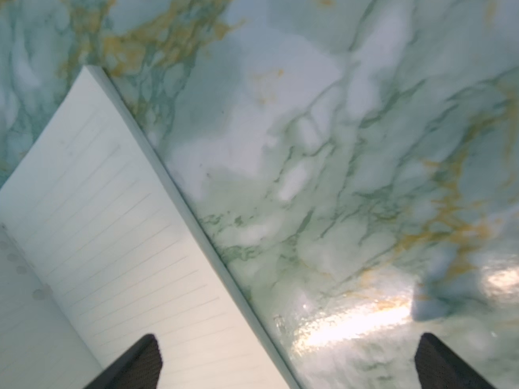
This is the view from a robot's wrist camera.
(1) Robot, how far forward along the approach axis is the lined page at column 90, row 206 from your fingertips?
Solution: 6.2 cm
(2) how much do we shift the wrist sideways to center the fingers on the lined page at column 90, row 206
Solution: left: 10.1 cm
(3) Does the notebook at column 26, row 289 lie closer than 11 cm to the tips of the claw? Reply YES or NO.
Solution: NO
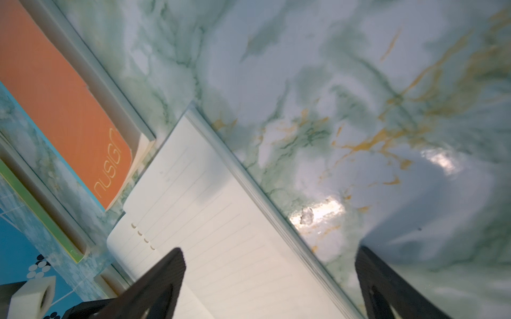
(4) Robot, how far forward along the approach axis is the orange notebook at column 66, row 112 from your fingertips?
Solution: 8.7 cm
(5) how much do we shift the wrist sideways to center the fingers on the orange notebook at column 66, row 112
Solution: left: 16.9 cm
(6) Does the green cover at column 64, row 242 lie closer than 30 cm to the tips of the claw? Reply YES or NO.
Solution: NO
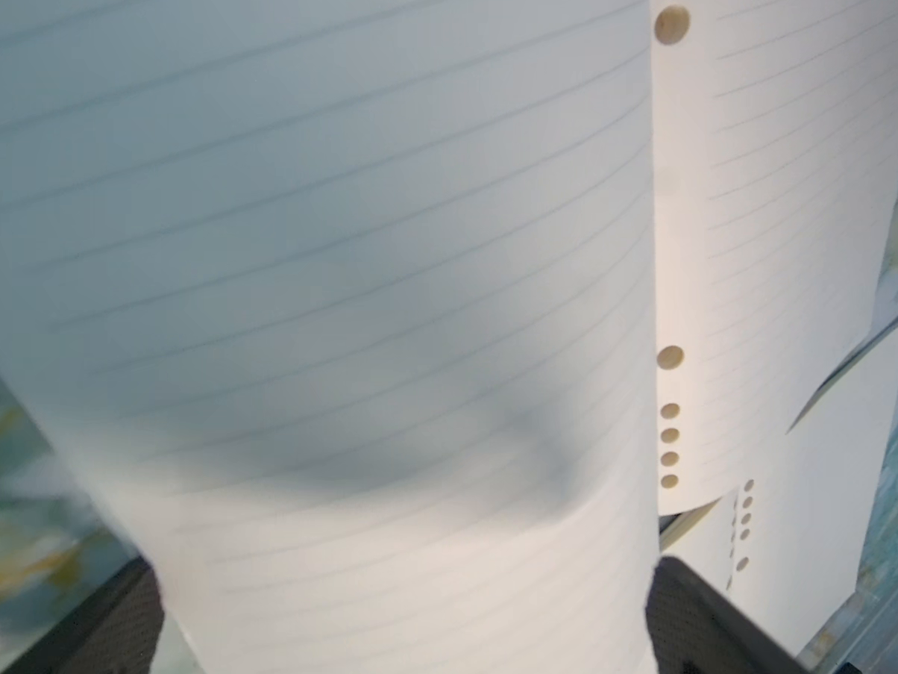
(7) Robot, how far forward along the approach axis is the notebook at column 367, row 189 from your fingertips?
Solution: 1.8 cm
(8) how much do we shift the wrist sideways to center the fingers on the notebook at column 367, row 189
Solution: left: 0.4 cm
